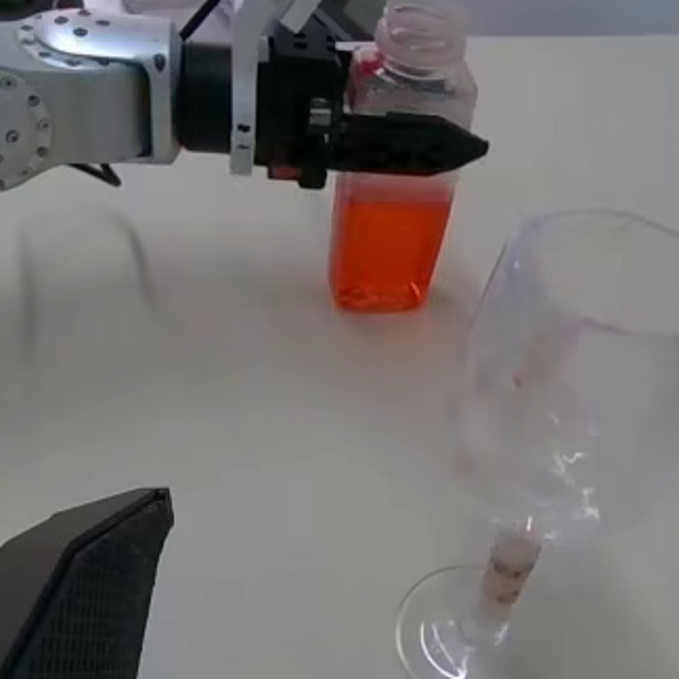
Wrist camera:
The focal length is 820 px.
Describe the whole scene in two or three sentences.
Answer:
A robot arm with a black gripper is at a clear plastic bottle partly filled with orange-red liquid on a white surface. A clear stemmed glass with no visible drink in it stands at the right. Part of a black gripper finger shows at the lower left edge.
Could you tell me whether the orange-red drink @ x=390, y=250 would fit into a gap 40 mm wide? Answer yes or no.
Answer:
no
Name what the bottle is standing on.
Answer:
A white surface
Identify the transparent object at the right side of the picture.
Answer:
A clear stemmed glass
